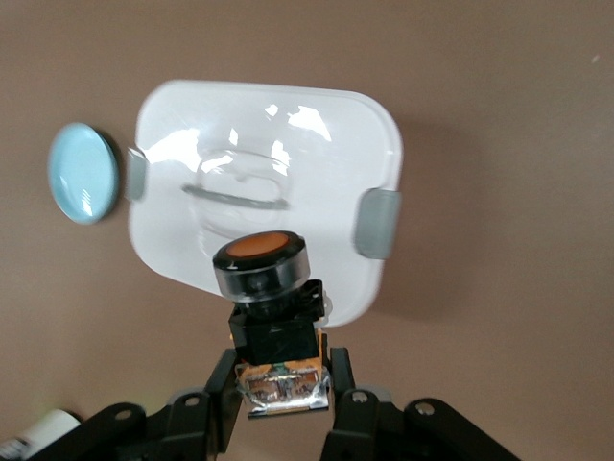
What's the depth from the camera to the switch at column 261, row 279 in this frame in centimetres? 12.8 cm
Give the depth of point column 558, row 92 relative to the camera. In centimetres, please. 41.1 cm
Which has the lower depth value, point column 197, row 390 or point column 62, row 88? point column 197, row 390
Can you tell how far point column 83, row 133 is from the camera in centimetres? 69.8 cm
